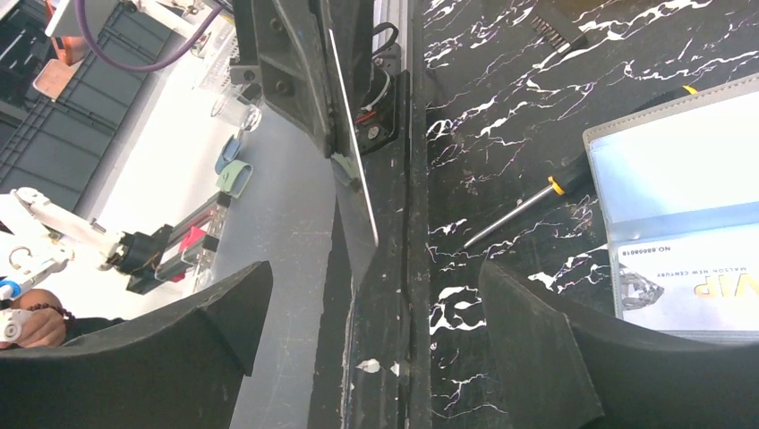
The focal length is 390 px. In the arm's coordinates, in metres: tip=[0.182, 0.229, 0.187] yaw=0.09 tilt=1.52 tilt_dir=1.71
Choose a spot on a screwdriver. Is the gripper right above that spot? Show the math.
Screwdriver: pixel (573, 176)
Spot straight below the gripper: (554, 363)
Error right in the picture ≈ 0.056 m
Error up in the picture ≈ 0.117 m
Picture right, in the arm's axes = (cos(yaw), sin(yaw)) = (cos(0.09), sin(0.09)) = (0.996, 0.090)
Picture up, in the arm's axes = (-sin(yaw), cos(yaw)) = (-0.090, 0.996)
Move = error right · picture right + error up · picture up = 0.056 · (0.996, 0.090) + 0.117 · (-0.090, 0.996) = (0.045, 0.122) m
Goal = tip + move = (0.182, 0.229) + (0.045, 0.122) = (0.227, 0.351) m
Distance to move = √(0.045² + 0.122²) = 0.130 m
Lined up (within 0.02 m)? 0.130 ≥ 0.02, so no
